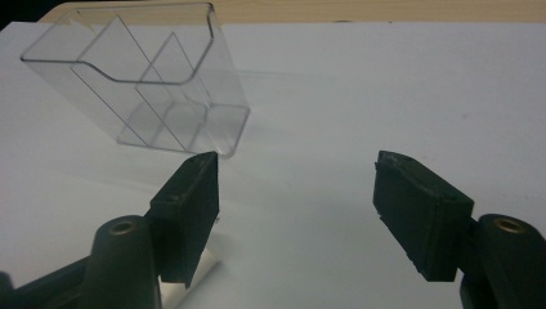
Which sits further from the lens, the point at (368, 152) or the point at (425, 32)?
the point at (425, 32)
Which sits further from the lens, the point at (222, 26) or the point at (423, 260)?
the point at (222, 26)
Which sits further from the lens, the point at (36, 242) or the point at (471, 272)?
the point at (36, 242)
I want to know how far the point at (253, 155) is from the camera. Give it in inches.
~9.3 in
